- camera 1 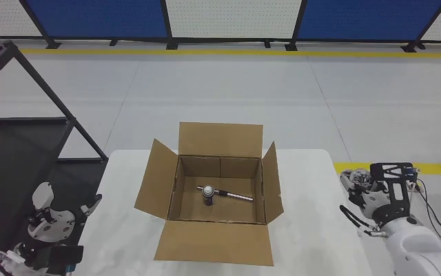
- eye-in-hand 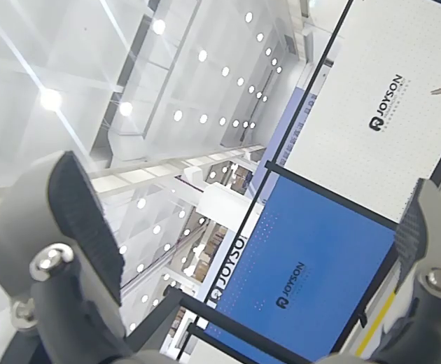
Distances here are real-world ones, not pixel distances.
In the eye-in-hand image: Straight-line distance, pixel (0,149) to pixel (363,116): 9.1m.
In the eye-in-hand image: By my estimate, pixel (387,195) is 2.2m from the camera.
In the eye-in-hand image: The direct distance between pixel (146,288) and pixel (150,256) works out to 1.2m.
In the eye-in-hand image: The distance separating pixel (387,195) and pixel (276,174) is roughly 0.8m.
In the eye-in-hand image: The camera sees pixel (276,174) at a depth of 2.4m.
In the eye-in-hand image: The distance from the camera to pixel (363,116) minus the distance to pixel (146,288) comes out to -10.8m.
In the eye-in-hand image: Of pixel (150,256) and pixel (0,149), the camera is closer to pixel (0,149).
